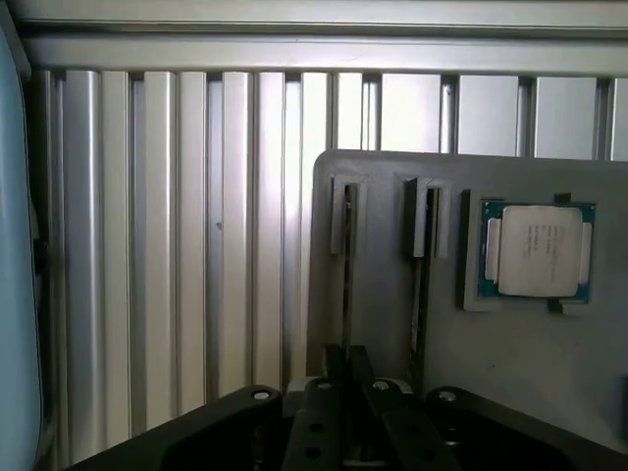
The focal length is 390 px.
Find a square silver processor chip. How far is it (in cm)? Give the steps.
Position in the image: (542, 235)
Edge pixels: (538, 296), (543, 206)
Size in pixels = sqrt((543 - 538)^2 + (296 - 206)^2) = 90 px
Physical size: about 4.1 cm
Distance = focal length * physical size / size in pixels = 390 * 4.1 / 90 = 17.8 cm
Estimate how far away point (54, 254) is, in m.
0.201
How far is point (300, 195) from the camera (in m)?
0.199
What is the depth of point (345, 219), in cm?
17.5
